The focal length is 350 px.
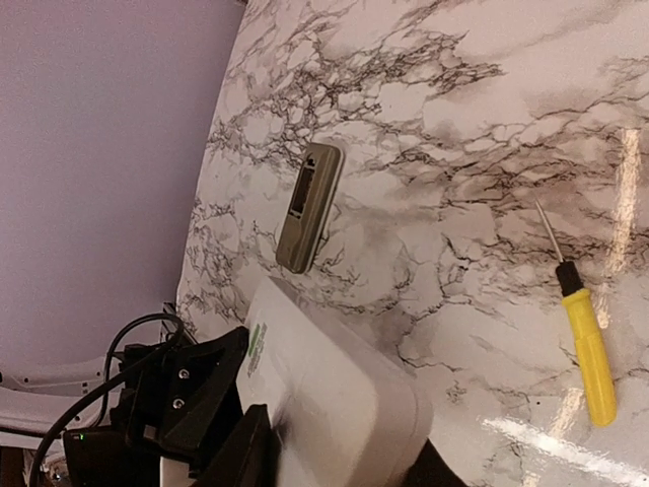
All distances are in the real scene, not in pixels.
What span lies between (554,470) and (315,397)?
19.9cm

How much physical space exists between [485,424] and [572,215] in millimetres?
148

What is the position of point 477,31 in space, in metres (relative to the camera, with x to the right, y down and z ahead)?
(0.132, -0.172, 0.232)

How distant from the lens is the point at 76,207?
0.560 m

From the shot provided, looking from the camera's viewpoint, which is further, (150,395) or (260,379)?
(150,395)

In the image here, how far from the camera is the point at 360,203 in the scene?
313 mm

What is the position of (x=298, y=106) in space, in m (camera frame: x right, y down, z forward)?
(-0.022, -0.166, 0.408)

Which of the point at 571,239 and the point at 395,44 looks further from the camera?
the point at 395,44

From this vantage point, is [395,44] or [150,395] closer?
[150,395]

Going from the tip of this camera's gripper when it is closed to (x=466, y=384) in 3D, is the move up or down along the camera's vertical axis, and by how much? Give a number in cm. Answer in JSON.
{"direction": "down", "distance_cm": 4.8}

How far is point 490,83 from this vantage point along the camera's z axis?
0.732ft

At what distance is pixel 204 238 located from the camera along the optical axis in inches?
22.67

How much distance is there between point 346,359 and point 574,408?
0.185 metres

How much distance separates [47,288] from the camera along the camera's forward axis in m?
0.539

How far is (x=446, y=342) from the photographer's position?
232 mm

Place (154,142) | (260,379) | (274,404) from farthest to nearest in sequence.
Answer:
(154,142), (260,379), (274,404)

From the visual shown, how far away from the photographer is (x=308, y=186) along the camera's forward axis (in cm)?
35.4

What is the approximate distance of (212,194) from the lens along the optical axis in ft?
1.874

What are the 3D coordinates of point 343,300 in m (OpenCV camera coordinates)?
(0.024, 0.054, 0.316)

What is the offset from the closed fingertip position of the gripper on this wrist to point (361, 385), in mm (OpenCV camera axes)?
(7, -23, -29)

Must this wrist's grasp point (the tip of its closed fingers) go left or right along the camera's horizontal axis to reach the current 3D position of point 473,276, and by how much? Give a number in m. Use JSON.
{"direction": "right", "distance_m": 0.105}

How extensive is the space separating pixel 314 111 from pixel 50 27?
1.878 ft

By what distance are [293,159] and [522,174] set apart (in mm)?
262

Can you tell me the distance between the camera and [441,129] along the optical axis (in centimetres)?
25.5

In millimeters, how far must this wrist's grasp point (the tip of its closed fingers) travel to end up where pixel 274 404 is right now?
17

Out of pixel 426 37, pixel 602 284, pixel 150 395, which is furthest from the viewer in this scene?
pixel 426 37

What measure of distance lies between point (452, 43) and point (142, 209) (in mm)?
622
